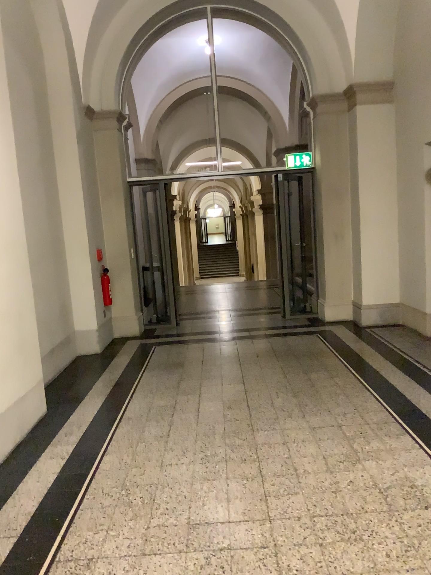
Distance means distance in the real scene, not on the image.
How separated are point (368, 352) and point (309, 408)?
1.57 m

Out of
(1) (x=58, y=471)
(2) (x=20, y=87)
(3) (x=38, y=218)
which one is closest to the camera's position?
(1) (x=58, y=471)

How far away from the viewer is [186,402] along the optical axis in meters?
3.97

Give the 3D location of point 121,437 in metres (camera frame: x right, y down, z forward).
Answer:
(-0.66, 1.10, 3.37)

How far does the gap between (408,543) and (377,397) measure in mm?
1688

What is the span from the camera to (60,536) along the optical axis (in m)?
2.31

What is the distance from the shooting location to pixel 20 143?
3.83 m

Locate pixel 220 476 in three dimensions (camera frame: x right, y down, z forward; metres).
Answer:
(0.03, 1.14, 2.79)

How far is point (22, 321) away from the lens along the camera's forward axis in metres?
3.60

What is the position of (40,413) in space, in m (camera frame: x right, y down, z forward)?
(-1.41, 1.07, 3.87)

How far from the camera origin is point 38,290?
4.68m

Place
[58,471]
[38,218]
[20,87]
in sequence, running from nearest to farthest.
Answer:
1. [58,471]
2. [20,87]
3. [38,218]

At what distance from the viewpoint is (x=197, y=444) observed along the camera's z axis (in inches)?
126

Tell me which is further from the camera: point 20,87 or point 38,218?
point 38,218

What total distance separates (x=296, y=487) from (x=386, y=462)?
588mm

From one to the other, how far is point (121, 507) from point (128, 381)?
2097 millimetres

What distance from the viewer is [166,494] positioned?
2633 mm

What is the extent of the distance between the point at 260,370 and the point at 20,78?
11.0ft

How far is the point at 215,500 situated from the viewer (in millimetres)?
2543

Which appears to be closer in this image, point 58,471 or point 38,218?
point 58,471

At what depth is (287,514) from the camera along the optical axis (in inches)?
93.7

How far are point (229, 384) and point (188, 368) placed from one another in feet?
2.18
